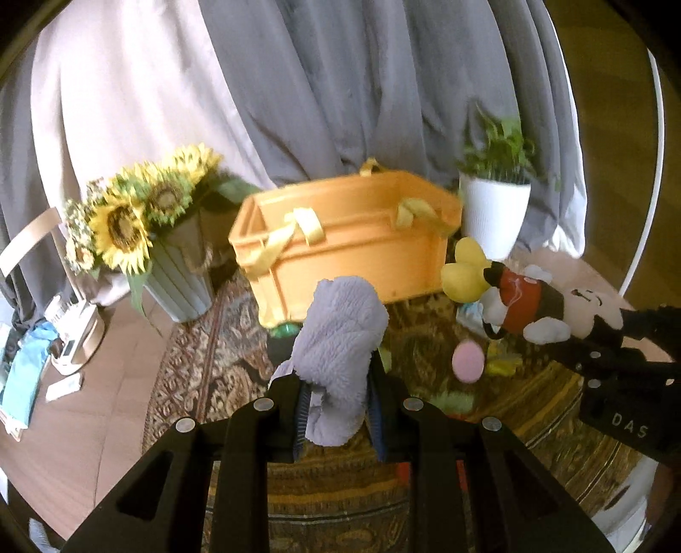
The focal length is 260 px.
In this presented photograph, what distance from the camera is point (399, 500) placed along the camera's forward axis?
0.553ft

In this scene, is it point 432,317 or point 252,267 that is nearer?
point 252,267

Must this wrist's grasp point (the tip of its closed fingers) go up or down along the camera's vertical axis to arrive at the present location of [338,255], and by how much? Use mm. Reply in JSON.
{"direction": "up", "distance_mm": 75}

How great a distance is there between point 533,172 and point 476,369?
1.205ft

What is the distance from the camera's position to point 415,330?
328mm

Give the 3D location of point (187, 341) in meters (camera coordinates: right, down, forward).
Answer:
(-0.233, 0.082, 0.351)

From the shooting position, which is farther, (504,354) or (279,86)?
(279,86)

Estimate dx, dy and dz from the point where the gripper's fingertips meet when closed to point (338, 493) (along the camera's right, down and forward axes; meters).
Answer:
(0.001, 0.148, 0.051)

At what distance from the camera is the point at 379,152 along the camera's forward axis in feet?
1.372

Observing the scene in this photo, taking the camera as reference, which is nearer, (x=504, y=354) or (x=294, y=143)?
(x=504, y=354)

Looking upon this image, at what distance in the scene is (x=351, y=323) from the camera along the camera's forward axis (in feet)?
0.334

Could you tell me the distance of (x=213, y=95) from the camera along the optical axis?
1.132ft

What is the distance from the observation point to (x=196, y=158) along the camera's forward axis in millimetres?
305

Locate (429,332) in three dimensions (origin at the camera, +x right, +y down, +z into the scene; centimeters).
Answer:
(11.9, 5.6, 32.1)

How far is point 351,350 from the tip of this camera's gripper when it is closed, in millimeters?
36

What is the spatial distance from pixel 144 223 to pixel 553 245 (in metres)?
0.727

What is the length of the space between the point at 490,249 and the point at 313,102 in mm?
401

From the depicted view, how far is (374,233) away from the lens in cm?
29.8

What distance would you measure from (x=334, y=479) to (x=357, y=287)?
19.4cm

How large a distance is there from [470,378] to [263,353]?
0.828 feet

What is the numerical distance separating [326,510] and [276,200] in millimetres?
433

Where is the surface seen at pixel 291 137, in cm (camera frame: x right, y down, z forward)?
(-8.1, -26.5, 39.6)

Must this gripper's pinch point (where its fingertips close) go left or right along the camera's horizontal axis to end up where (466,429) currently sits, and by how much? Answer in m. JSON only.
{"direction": "right", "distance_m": 0.041}

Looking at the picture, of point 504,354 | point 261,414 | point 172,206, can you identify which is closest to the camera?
point 261,414

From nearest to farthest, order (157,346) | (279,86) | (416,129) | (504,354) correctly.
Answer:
(504,354)
(279,86)
(157,346)
(416,129)

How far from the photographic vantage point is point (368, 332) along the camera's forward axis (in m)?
0.102

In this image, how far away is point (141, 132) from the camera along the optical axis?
31.3 cm
